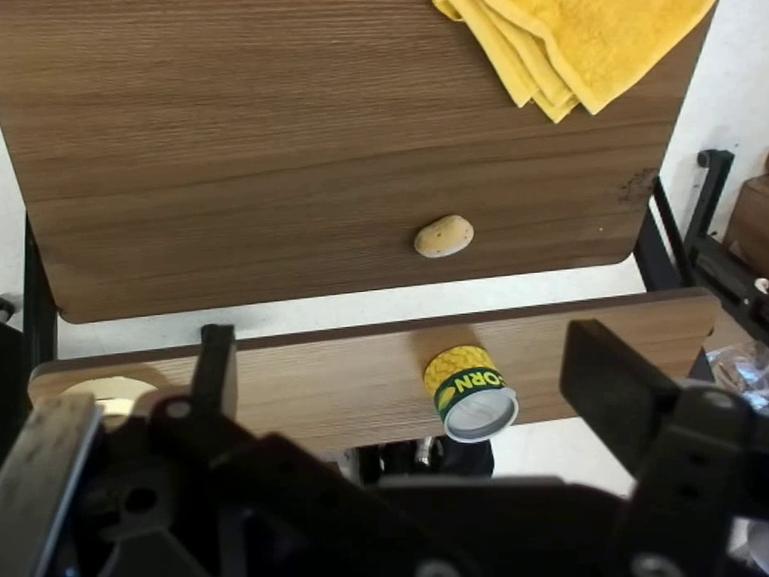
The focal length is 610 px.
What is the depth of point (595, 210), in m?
0.656
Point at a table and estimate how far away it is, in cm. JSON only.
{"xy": [267, 147], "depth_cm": 55.7}
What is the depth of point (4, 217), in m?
1.313
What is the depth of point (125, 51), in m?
0.491
